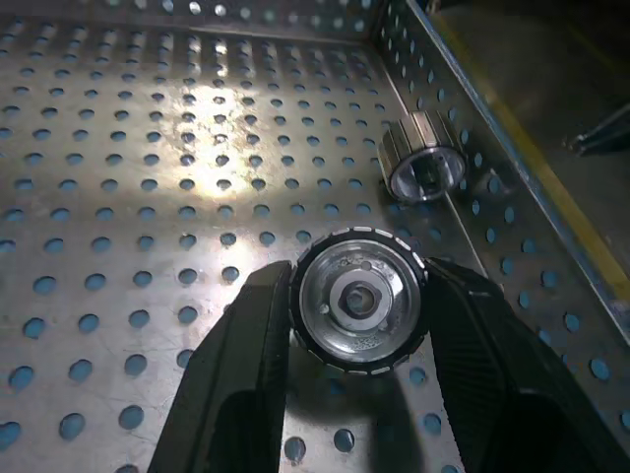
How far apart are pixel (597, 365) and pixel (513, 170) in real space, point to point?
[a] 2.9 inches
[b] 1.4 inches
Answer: a
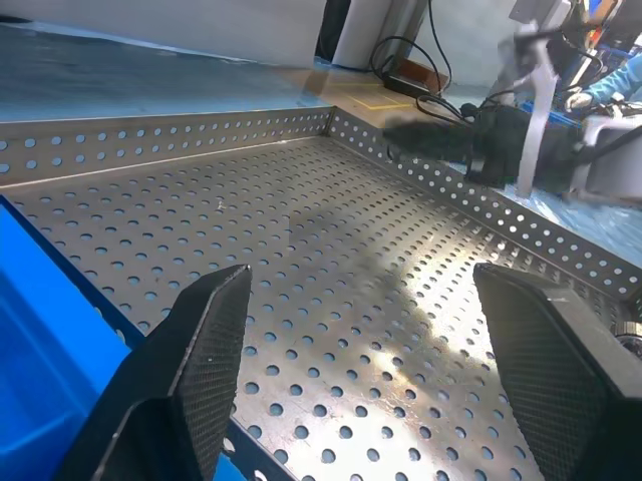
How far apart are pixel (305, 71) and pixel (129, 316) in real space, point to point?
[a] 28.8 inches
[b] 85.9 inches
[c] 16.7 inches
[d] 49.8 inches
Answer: a
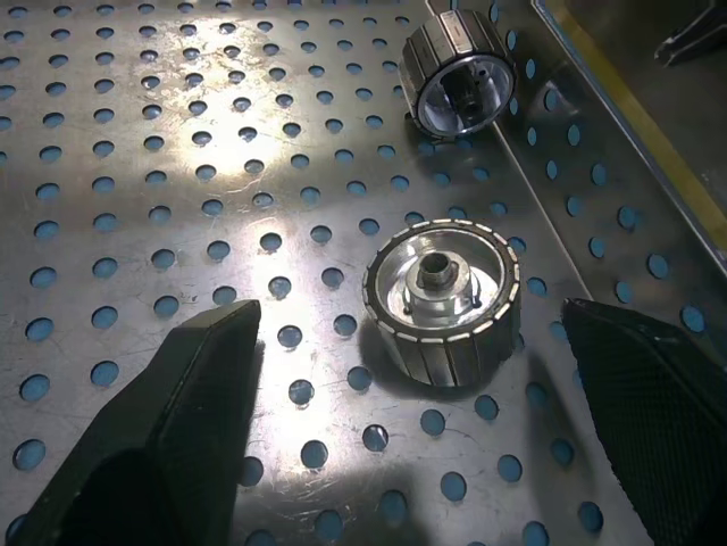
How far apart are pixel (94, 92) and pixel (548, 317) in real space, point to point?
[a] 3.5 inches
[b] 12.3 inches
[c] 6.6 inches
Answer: c
